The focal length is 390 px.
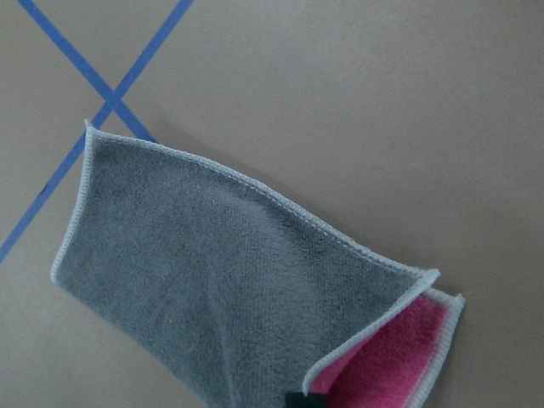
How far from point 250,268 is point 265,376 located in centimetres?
5.8

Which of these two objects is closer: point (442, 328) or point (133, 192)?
point (442, 328)

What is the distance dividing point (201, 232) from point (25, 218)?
0.17 metres

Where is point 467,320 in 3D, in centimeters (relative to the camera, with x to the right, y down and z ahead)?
(9.7, 5.9, 19.5)

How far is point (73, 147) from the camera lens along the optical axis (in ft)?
1.00

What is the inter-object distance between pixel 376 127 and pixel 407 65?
3.7 centimetres

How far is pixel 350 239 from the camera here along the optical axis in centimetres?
21.4

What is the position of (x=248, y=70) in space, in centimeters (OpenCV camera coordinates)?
(-1.5, -8.4, 25.1)

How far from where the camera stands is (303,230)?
0.731 feet

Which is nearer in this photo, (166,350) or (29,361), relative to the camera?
(166,350)

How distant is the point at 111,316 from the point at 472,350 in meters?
0.23

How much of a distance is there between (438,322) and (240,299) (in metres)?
0.10

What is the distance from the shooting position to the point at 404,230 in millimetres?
209

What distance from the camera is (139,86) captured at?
0.930 feet

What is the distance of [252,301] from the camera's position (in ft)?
0.72

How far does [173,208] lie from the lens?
0.833 ft

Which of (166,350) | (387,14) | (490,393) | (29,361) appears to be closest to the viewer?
(490,393)

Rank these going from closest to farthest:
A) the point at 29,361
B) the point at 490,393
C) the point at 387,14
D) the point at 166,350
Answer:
the point at 490,393 → the point at 387,14 → the point at 166,350 → the point at 29,361

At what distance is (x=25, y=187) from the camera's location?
0.32 meters

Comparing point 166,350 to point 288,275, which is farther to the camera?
point 166,350

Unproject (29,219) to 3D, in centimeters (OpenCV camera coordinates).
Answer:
(-19.7, 1.4, 31.8)

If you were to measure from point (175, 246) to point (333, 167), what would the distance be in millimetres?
112

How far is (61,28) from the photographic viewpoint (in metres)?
0.32
